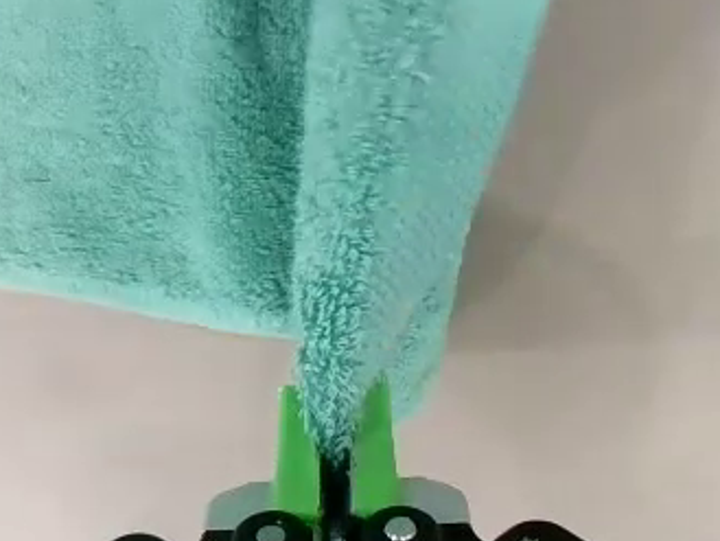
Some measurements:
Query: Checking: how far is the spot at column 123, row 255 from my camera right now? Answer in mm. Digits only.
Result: 234
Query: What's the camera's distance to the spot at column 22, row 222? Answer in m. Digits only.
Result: 0.238
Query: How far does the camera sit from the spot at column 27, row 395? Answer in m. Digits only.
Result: 0.267
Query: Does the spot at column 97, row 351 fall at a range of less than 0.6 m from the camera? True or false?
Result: true
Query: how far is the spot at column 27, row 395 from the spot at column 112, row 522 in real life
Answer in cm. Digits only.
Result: 6.0
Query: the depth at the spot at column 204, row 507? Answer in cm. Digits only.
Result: 26.9
